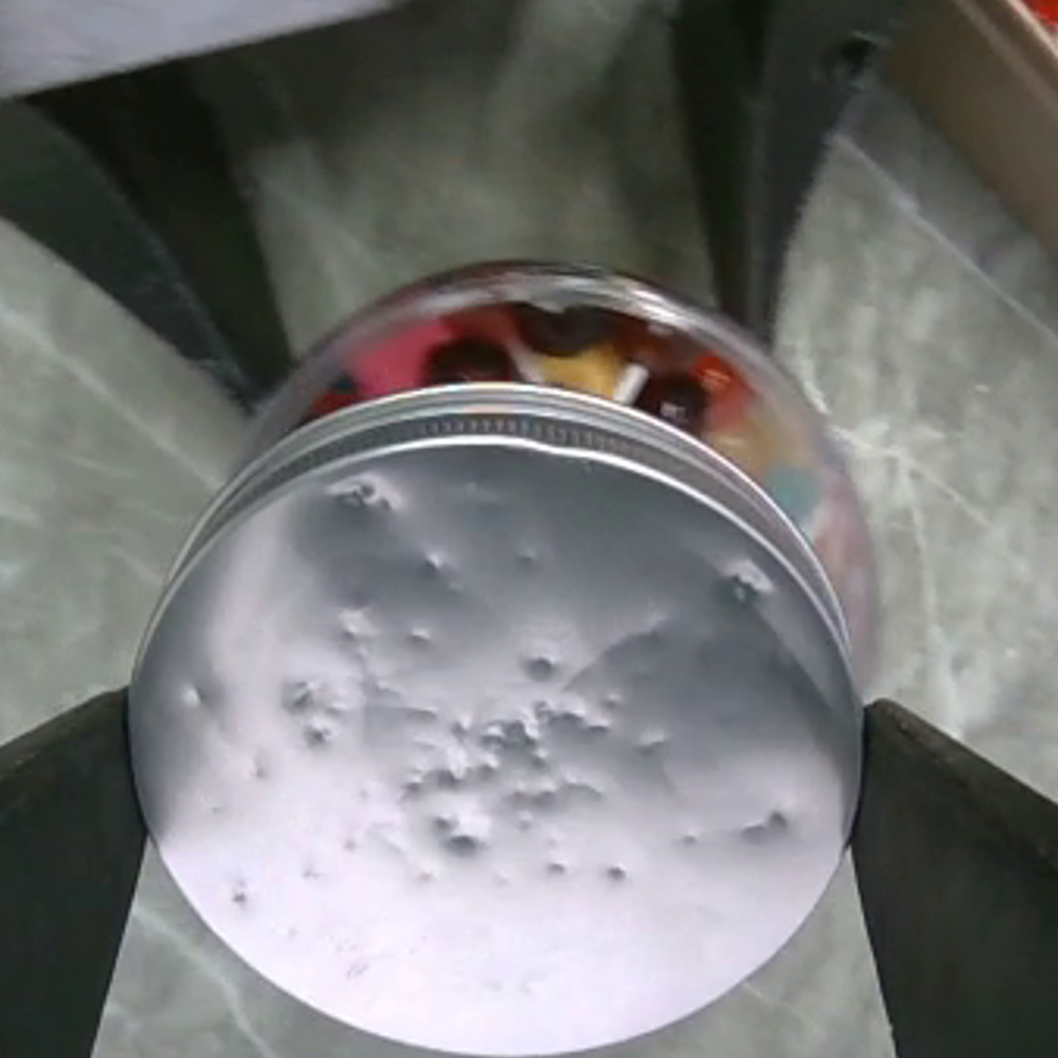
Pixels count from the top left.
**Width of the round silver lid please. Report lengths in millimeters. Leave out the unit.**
81

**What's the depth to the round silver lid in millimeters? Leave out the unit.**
133

